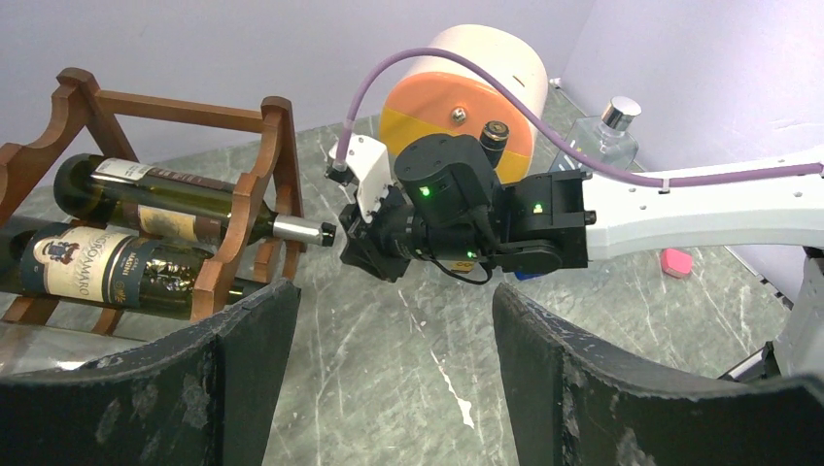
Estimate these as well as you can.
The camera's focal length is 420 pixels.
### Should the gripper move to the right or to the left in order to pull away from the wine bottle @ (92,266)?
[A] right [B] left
A

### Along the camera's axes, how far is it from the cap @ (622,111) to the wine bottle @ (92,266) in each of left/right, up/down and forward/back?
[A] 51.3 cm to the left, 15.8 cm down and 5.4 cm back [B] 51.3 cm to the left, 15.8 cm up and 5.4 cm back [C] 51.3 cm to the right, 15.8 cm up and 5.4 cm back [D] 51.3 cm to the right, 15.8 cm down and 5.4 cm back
A

